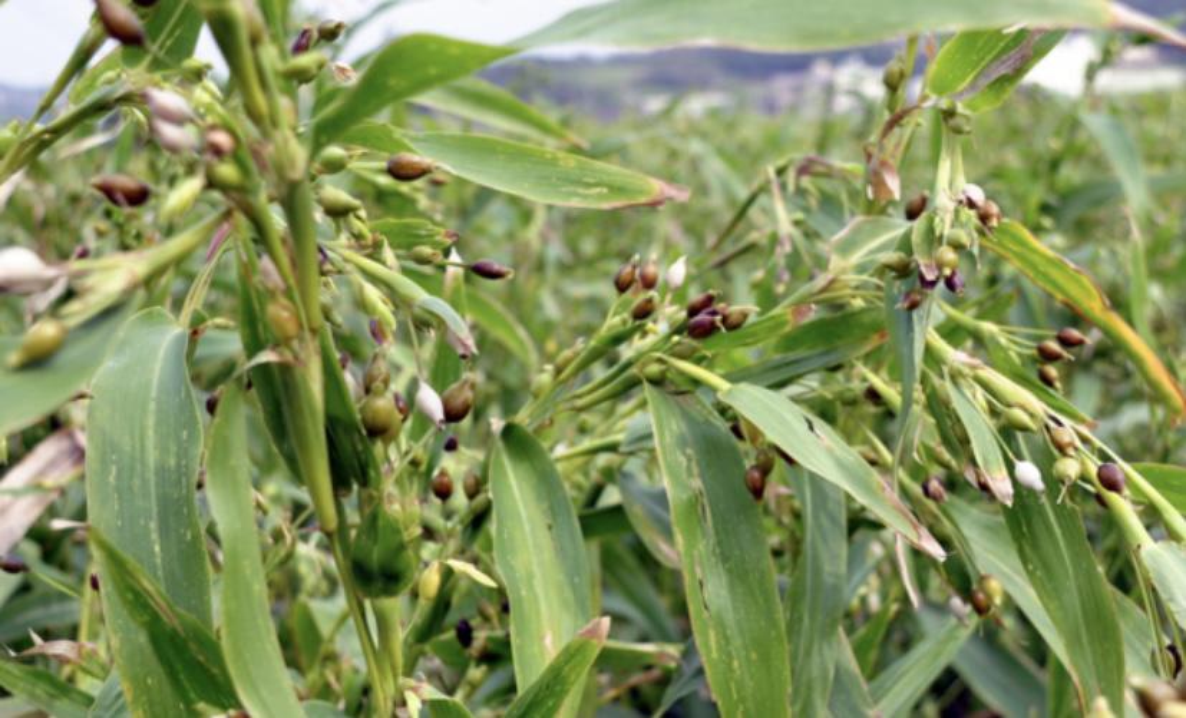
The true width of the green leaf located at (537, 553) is 2.2 cm.
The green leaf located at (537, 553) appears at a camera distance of 46.0 cm.
